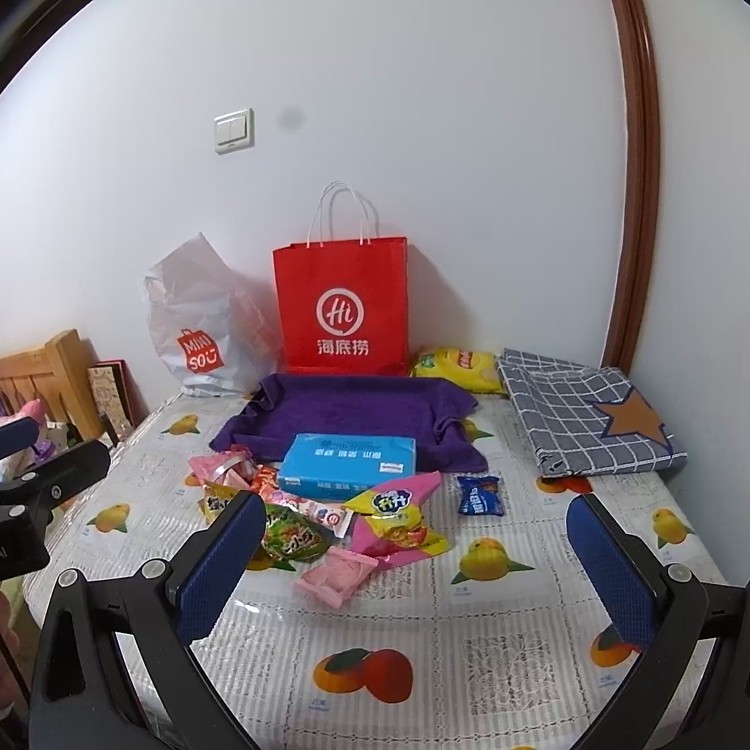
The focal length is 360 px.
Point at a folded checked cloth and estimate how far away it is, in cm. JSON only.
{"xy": [583, 422], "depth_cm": 53.5}
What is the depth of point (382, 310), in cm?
58.0
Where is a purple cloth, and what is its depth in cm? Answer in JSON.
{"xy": [352, 416], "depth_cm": 57.5}
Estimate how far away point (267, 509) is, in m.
0.32
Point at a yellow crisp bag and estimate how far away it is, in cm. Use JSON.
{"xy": [456, 367], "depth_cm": 66.0}
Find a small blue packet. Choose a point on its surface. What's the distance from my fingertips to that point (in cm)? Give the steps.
Where the fingertips would meet: at (420, 491), depth ≈ 12.9 cm
Small blue packet: at (480, 495), depth ≈ 39.9 cm
Ahead = object depth − fingertip depth = 39.9 − 12.9 = 27.0 cm
Right of the fingertips ≈ 7.3 cm
Down from the fingertips ≈ 8.3 cm
Straight-line distance = √(ahead² + right² + down²) = √(27.0² + 7.3² + 8.3²) = 29.2 cm
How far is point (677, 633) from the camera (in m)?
0.04
